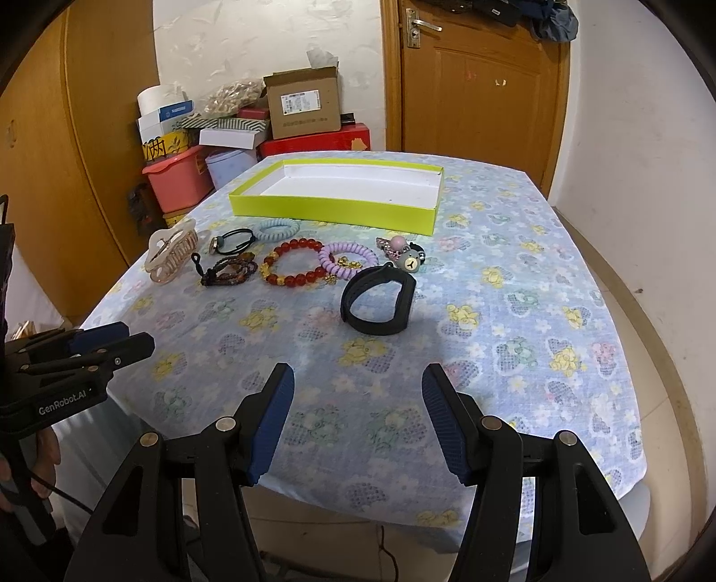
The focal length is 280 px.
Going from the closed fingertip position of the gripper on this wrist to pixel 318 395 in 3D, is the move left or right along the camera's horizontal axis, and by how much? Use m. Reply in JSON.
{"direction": "left", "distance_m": 0.025}

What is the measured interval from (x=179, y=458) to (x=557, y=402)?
21.1 centimetres

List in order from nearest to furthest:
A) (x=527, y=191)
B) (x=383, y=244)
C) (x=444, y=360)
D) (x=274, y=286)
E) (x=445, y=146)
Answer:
(x=444, y=360) < (x=274, y=286) < (x=383, y=244) < (x=527, y=191) < (x=445, y=146)

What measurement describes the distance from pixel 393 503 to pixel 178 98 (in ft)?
4.179

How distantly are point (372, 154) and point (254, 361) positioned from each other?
48.9 centimetres

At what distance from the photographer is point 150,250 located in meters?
0.253

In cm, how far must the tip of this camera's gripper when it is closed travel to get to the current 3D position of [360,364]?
5.4

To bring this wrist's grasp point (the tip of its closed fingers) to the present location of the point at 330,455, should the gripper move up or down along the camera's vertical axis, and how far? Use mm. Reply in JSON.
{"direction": "down", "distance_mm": 52}

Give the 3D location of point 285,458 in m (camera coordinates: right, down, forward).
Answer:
(-0.041, 0.091, 0.136)

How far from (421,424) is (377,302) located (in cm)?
10.5

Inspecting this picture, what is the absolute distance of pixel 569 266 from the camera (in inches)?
9.66

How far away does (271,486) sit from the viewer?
0.405 feet

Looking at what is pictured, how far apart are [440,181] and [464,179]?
0.265ft

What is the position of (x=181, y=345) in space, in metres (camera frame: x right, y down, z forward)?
(-0.148, 0.039, 0.198)

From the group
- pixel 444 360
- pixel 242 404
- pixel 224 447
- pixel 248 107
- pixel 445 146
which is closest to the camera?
pixel 224 447

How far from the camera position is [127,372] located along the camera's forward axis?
0.175m

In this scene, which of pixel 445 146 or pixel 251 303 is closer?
pixel 251 303

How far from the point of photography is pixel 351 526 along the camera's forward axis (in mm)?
453

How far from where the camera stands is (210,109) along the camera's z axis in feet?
2.097

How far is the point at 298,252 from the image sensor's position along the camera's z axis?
10.96 inches

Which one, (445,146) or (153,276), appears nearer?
(153,276)

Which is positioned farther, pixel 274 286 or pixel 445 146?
pixel 445 146

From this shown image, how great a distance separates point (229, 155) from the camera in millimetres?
754

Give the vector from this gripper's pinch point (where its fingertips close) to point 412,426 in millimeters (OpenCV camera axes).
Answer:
(32, 38, 20)

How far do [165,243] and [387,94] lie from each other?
1.011 metres

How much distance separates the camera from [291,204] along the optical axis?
1.031 feet

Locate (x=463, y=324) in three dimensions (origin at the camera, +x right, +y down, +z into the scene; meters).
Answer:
(0.083, 0.019, 0.201)
